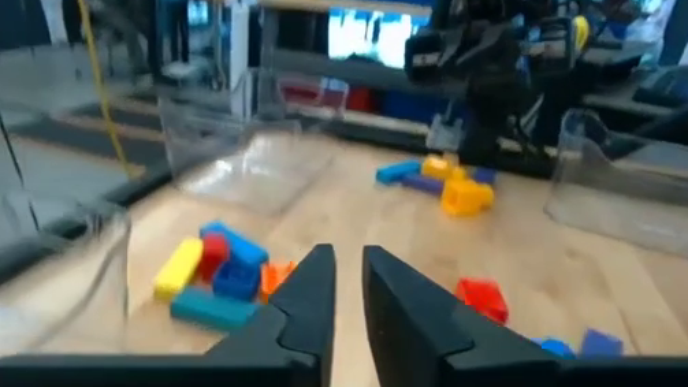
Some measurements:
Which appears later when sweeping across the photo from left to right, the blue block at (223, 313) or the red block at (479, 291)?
the red block

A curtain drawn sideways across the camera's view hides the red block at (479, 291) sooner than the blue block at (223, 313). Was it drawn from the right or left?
right

